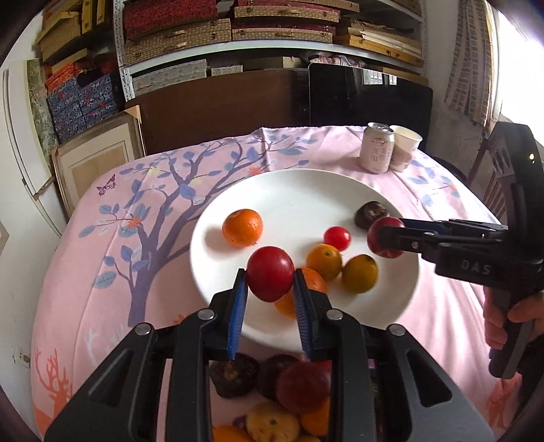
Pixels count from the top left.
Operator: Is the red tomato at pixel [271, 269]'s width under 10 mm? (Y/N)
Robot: N
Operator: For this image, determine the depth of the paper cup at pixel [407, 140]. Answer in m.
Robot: Roughly 0.314 m.
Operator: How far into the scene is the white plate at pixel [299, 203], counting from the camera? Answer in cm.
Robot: It's roughly 29.5 cm from the lens.
